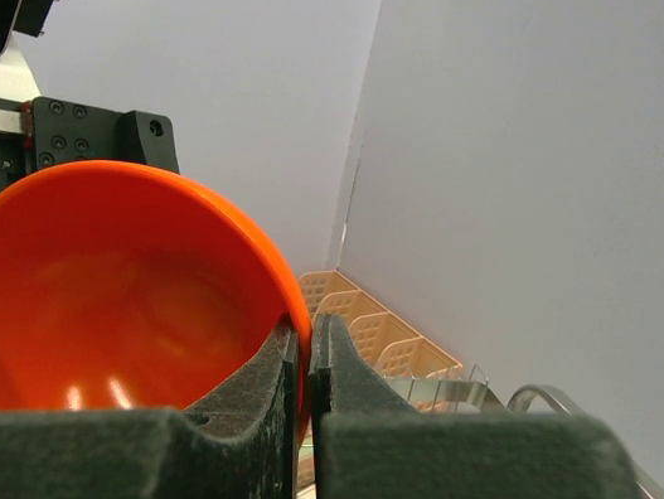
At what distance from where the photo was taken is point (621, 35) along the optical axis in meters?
0.538

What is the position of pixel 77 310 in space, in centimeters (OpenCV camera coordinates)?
(-9.0, 2.2, 17.3)

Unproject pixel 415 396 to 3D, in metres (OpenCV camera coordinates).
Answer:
(0.082, 0.144, 0.483)

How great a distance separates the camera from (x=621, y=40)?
0.539 meters

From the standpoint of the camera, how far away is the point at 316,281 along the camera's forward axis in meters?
0.940

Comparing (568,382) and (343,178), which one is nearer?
(568,382)

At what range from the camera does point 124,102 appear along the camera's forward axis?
633mm

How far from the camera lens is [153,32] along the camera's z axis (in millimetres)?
622

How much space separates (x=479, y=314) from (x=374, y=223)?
0.254 meters

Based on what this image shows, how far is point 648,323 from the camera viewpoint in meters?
0.544

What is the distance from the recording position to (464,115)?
0.708 metres

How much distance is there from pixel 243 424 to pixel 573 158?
618 millimetres

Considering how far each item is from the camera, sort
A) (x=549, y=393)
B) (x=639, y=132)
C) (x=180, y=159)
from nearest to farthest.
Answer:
(x=549, y=393)
(x=639, y=132)
(x=180, y=159)

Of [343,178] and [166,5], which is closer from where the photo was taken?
[166,5]

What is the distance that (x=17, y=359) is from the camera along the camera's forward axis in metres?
0.164

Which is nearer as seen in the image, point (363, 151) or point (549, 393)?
point (549, 393)

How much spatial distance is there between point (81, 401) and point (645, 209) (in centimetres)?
57.1

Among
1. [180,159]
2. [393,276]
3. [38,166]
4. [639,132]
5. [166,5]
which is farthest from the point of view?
[393,276]

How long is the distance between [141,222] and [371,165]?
2.415 feet

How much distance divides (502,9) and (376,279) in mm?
461

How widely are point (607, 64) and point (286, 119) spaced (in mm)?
446

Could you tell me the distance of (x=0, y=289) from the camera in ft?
0.510

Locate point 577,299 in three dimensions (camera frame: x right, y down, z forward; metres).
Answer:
(0.302, 0.061, 0.604)
